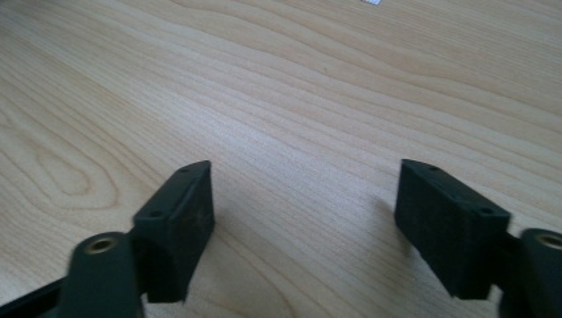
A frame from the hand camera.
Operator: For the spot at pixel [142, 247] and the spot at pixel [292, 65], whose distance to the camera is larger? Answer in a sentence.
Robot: That's the spot at pixel [292, 65].
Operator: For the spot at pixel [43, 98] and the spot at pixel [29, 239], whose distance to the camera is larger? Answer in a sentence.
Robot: That's the spot at pixel [43, 98].
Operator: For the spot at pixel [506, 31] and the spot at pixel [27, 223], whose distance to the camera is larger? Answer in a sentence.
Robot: That's the spot at pixel [506, 31].
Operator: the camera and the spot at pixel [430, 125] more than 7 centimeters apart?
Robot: yes
